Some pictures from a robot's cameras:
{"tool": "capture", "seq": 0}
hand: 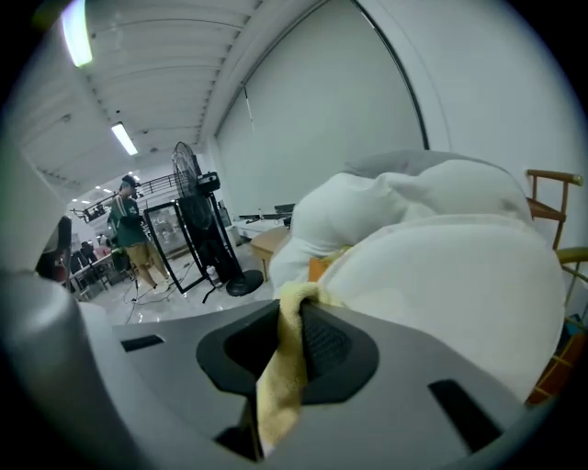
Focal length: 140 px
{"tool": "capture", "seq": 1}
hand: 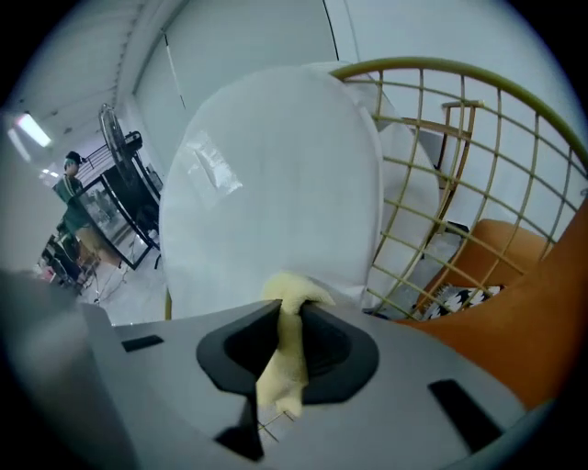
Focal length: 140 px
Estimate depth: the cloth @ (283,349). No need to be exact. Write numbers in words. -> Four inches
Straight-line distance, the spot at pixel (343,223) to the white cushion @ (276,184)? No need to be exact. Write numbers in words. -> Three inches
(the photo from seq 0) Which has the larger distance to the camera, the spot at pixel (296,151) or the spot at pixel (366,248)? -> The spot at pixel (296,151)
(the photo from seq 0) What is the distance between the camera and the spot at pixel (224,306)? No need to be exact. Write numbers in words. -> Forty-three inches
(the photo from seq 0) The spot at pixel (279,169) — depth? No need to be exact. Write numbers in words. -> Sixty-four inches
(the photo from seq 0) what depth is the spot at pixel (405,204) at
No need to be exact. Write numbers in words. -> Nine inches
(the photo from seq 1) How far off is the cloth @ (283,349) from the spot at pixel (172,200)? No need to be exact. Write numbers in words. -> Ten inches
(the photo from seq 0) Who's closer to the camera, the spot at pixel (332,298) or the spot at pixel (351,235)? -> The spot at pixel (332,298)
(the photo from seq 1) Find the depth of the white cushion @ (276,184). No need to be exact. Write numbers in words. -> Six inches
